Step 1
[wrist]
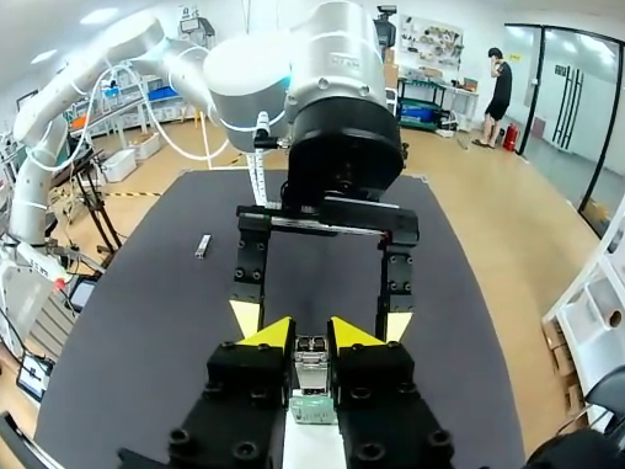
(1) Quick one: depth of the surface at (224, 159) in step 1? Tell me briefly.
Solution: It's about 2.50 meters away.
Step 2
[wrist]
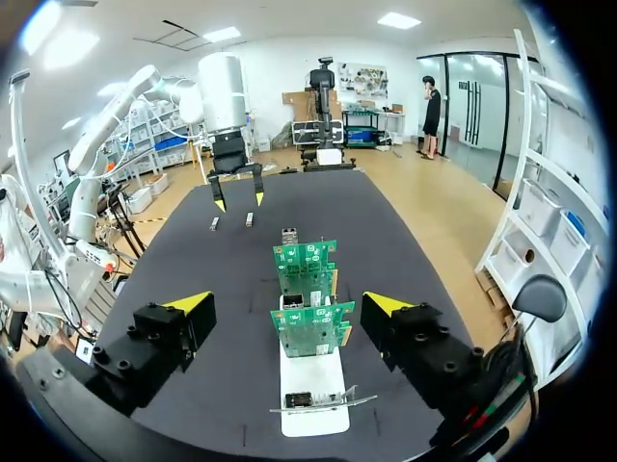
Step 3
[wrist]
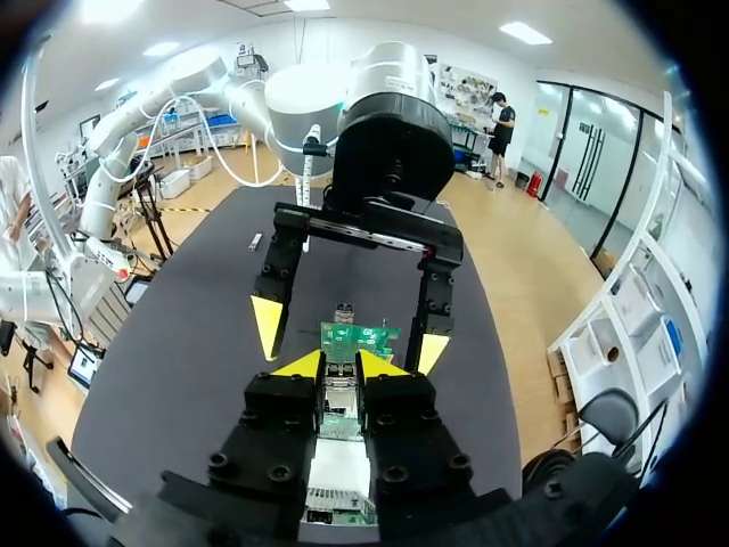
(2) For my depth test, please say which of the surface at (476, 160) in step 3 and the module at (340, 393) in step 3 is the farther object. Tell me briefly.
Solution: The surface at (476, 160) in step 3.
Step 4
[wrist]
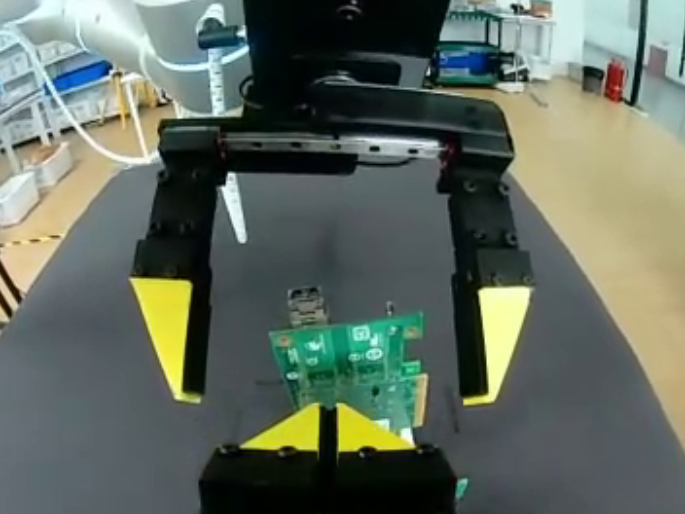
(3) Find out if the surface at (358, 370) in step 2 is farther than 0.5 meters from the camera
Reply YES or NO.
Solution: NO
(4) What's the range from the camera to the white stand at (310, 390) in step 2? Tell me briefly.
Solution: The camera is 0.19 meters from the white stand at (310, 390) in step 2.
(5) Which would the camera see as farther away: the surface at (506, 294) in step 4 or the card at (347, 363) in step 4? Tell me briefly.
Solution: My answer is the card at (347, 363) in step 4.
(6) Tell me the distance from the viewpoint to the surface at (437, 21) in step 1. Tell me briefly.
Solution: It's about 2.68 meters away.
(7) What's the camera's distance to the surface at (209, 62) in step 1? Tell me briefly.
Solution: Roughly 0.23 meters from the viewpoint.
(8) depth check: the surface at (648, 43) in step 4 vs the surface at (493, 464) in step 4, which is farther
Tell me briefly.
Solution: The surface at (648, 43) in step 4 is the farther one.
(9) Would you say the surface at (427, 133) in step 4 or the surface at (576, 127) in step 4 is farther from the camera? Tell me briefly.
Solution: The surface at (576, 127) in step 4, by depth.
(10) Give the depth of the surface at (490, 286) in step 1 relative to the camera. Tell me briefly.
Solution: Around 1.25 meters.
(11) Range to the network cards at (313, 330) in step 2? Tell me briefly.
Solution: Roughly 0.16 meters from the viewpoint.
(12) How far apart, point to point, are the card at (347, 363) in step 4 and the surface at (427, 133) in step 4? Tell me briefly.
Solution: I get 0.10 meters.
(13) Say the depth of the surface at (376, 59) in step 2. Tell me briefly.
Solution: Estimated at 2.99 meters.
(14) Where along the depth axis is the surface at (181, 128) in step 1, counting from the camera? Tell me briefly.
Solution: Estimated at 3.54 meters.
